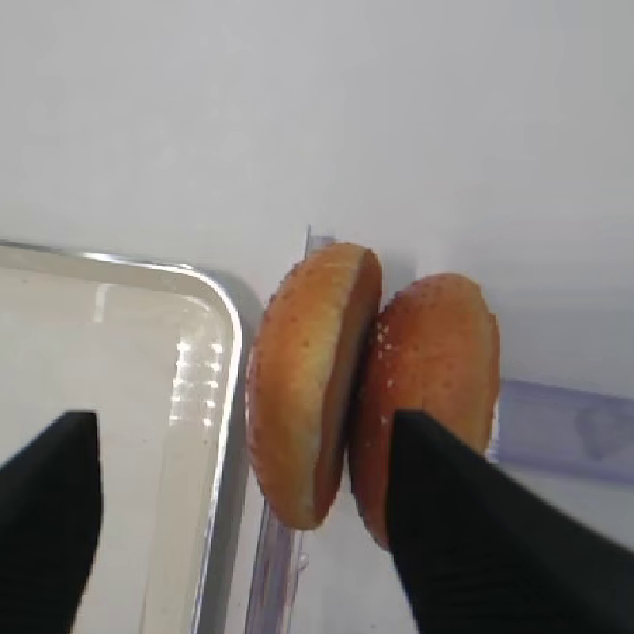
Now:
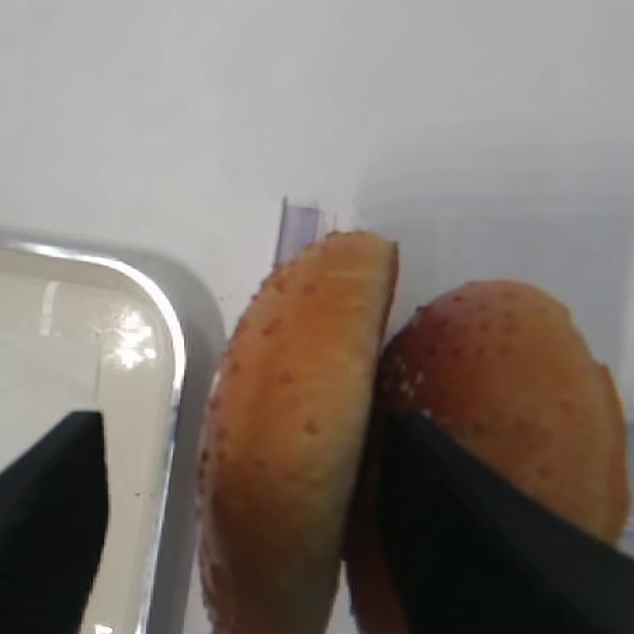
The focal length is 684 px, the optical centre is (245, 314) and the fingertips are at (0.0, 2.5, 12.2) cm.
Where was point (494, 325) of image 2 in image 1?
[429, 293]
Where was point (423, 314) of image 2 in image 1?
[396, 295]
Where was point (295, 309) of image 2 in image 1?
[301, 284]
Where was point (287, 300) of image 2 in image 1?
[297, 279]
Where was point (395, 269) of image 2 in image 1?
[374, 267]
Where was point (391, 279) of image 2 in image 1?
[366, 271]
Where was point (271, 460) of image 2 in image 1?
[284, 363]
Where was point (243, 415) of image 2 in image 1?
[271, 342]
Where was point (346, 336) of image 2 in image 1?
[329, 297]
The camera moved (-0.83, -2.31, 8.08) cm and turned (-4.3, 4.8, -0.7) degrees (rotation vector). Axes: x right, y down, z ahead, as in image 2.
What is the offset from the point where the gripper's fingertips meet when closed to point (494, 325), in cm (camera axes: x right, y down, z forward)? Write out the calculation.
Match in image 1: (429, 293)
Lens distortion: small
Without the rotation = (429, 293) rotated by (4.3, -4.8, 0.7) degrees = (370, 244)
Shift in x = 370 − 494 = -124 px
Pixels from centre = 370 − 245 = 125 px
Depth = (focal length × move right − pixels from centre × move ahead) ÷ shift = (684 × (-0.83) − 125 × 8.08) ÷ (-124) = (-567.72 − 1010) ÷ (-124) = -1577.72 ÷ (-124) = 12.7 cm
Right of the camera = (x − centre x) × depth ÷ focal length = (494 − 245) × 12.7 ÷ 684 = 4.6 cm
Down from the camera = (y − centre y) × depth ÷ focal length = (325 − 314) × 12.7 ÷ 684 = 0.2 cm
Offset = (right, down, depth) − fingertips = (4.6, 0.2, 12.7) − (0.0, 2.5, 12.2) = (4.6, -2.3, 0.5) cm
Would the fingertips close on that exact spot? no
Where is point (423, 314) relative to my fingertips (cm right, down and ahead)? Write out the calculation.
Match in image 1: (396, 295)
Lens distortion: small
Without the rotation = (396, 295) rotated by (4.3, -4.8, 0.7) degrees = (338, 246)
Shift in x = 338 − 423 = -85 px
Pixels from centre = 338 − 245 = 93 px
Depth = (focal length × move right − pixels from centre × move ahead) ÷ shift = (684 × (-0.83) − 93 × 8.08) ÷ (-85) = (-567.72 − 751.44) ÷ (-85) = -1319.16 ÷ (-85) = 15.5 cm
Right of the camera = (x − centre x) × depth ÷ focal length = (423 − 245) × 15.5 ÷ 684 = 4.0 cm
Down from the camera = (y − centre y) × depth ÷ focal length = (314 − 314) × 15.5 ÷ 684 = 0.0 cm
Offset = (right, down, depth) − fingertips = (4.0, 0.0, 15.5) − (0.0, 2.5, 12.2) = (4.0, -2.5, 3.3) cm
Would the fingertips close on that exact spot? no
